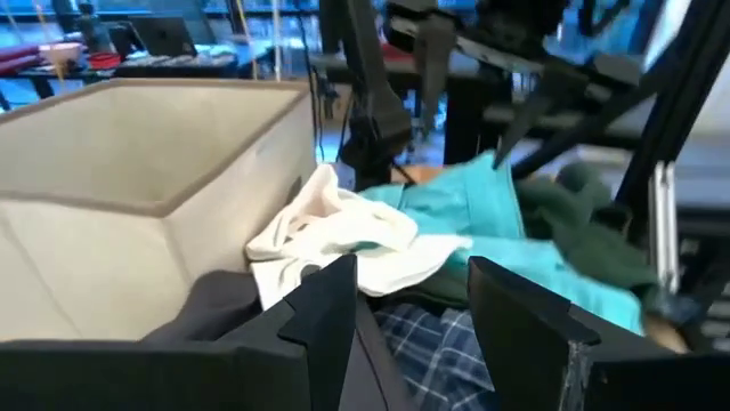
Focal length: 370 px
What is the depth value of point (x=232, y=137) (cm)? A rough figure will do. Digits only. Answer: 53
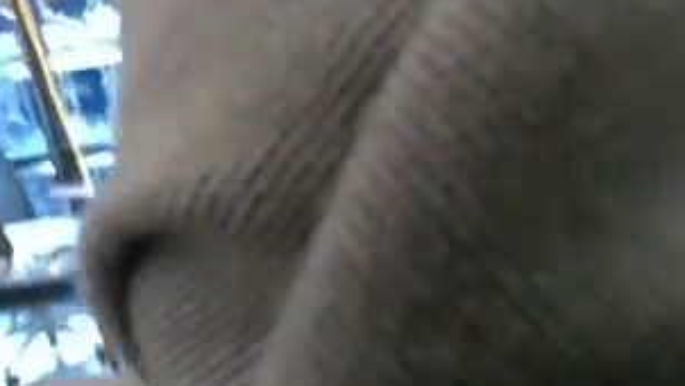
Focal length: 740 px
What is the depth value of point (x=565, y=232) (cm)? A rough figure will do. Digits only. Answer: 6
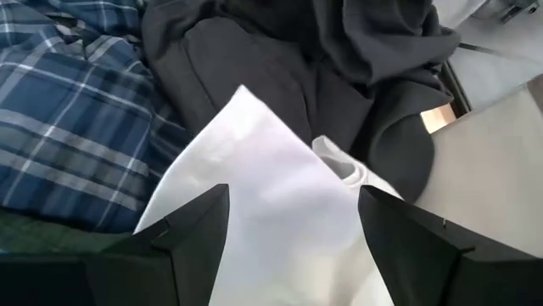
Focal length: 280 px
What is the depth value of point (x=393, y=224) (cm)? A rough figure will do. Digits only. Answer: 8
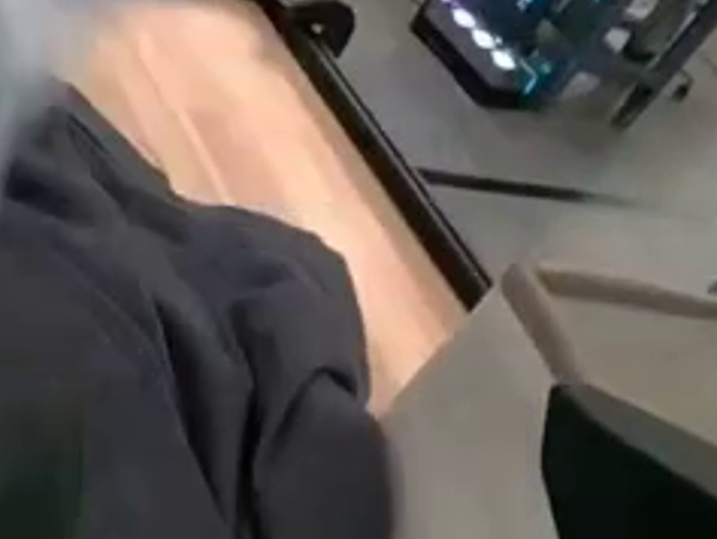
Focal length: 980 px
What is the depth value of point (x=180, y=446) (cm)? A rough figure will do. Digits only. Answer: 27
